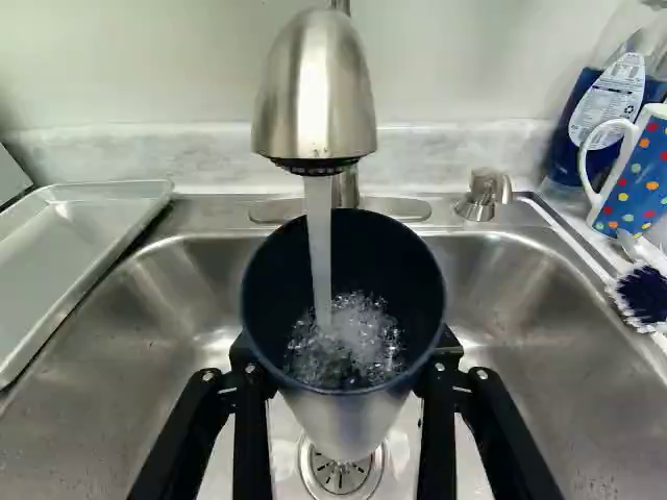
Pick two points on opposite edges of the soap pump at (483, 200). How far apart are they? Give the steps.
Actual size ≈ 7.2 cm
Edge pixels: (474, 221), (498, 171)
Apparent size = √((498 - 474)² + (221 - 171)²) = 55 px
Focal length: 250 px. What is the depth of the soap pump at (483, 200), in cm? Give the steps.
Distance = focal length · actual size / apparent size = 250 · 7.2 / 55 = 32.7 cm
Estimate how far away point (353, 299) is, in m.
0.167
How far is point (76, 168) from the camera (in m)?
0.388
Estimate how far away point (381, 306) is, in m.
0.163
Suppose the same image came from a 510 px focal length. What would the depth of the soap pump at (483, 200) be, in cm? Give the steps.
Distance = focal length · actual size / apparent size = 510 · 7.2 / 55 = 66.8 cm
